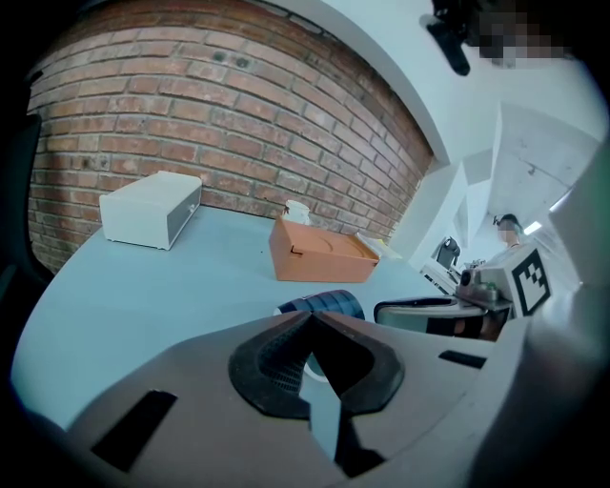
Measured from the camera, the spot at x=237, y=263 is 252 millimetres away.
The estimated depth of the spot at x=390, y=241 from the camera is 906 millimetres.
The distance of the spot at x=326, y=233 from the spot at x=397, y=211 is about 686 millimetres.
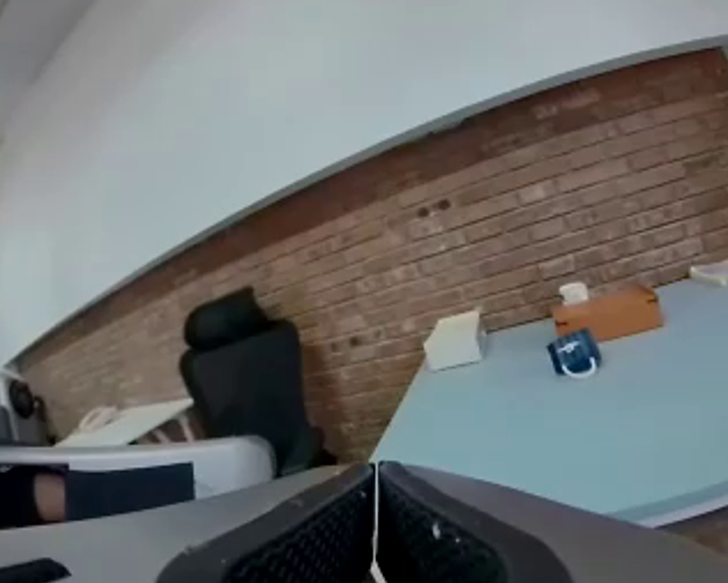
Measured from the camera, the spot at x=369, y=116 is 981 millimetres away.
The estimated depth of the spot at x=646, y=300 from the camera is 646 millimetres.
The distance of the spot at x=572, y=220 from the spot at x=243, y=210 is about 1096 millimetres.
